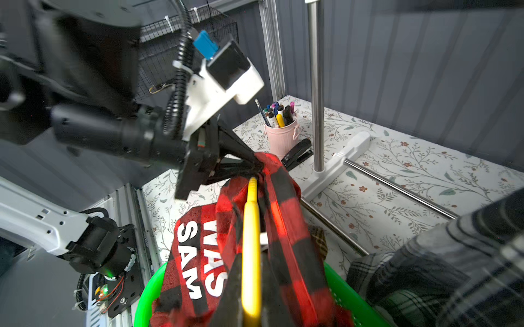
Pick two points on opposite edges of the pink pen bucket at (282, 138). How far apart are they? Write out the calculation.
Actual size ≈ 8.4 cm
Edges: (269, 143), (298, 136)
Apparent size = sqrt((298 - 269)^2 + (143 - 136)^2) = 30 px
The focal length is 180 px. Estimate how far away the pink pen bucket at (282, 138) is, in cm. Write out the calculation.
Distance from the camera = focal length * actual size / apparent size = 180 * 8.4 / 30 = 50.4 cm
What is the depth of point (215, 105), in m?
0.158
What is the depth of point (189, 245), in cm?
27.8
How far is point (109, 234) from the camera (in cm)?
37.4
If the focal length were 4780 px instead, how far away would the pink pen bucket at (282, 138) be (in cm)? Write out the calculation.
Distance from the camera = focal length * actual size / apparent size = 4780 * 8.4 / 30 = 1338.4 cm
